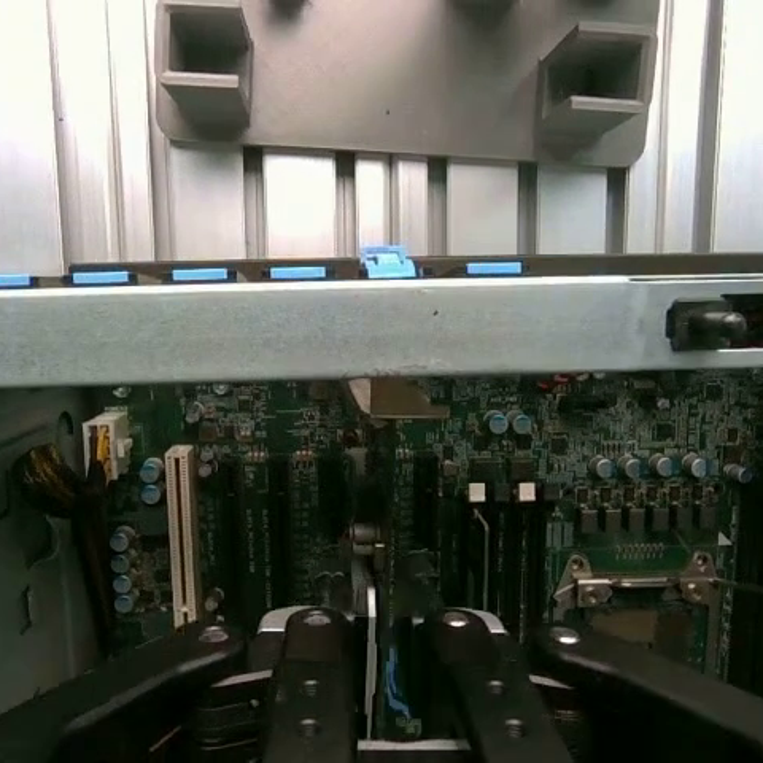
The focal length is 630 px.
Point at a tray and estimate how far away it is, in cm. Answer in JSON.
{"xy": [401, 81], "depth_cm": 26.2}
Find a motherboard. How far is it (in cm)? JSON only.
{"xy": [468, 476], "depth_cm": 26.7}
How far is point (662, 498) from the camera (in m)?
0.270
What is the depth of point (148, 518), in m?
0.261
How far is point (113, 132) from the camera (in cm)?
26.5
